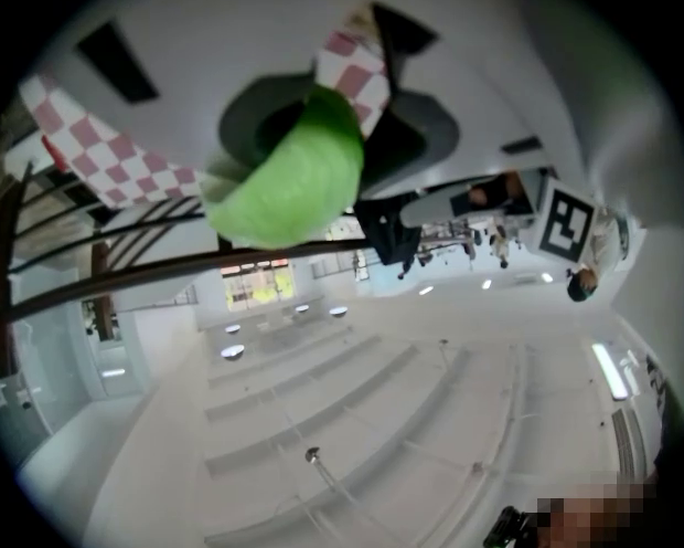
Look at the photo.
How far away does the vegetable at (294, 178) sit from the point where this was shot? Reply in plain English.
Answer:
Estimated at 0.07 m.
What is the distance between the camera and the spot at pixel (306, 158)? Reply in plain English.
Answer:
Maybe 0.07 m.
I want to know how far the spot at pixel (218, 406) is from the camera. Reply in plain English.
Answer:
It's roughly 2.67 m from the lens.
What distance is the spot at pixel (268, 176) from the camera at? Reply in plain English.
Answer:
0.07 m from the camera.
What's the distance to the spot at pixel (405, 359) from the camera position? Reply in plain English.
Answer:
Depth: 4.01 m.
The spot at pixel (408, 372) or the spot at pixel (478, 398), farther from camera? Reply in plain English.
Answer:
The spot at pixel (408, 372) is the more distant one.
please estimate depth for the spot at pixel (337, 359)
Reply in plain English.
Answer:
It's 4.58 m away.
